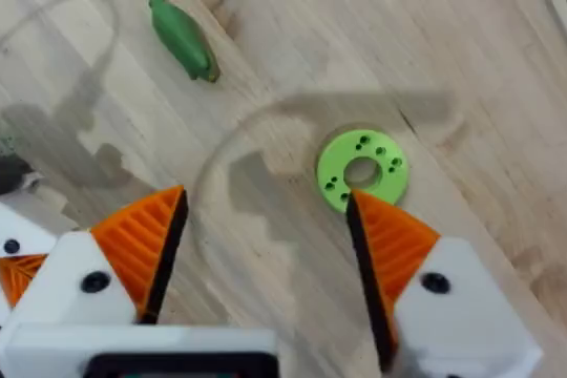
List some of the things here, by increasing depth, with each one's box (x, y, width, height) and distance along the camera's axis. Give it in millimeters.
1. green toy pepper: [149, 0, 71, 83]; 359 mm
2. green plastic ring: [316, 129, 92, 83]; 379 mm

